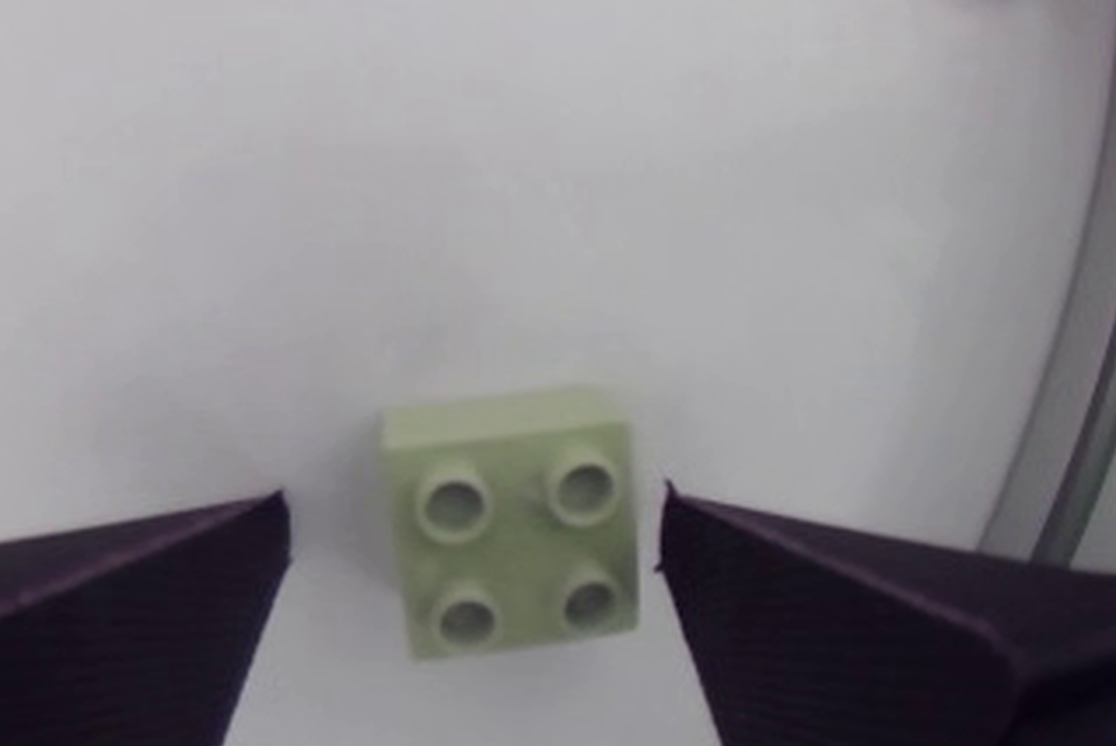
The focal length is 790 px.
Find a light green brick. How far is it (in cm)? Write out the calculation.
Location: (512, 527)
Opposite edges: (392, 535), (635, 508)
Size in the image = √((635 - 392)² + (535 - 508)²) = 244 px
Actual size ≈ 3.0 cm
Depth = focal length · actual size / size in the image = 790 · 3.0 / 244 = 9.7 cm
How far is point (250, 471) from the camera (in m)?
0.113
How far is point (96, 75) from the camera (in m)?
0.104
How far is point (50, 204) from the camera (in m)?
0.105
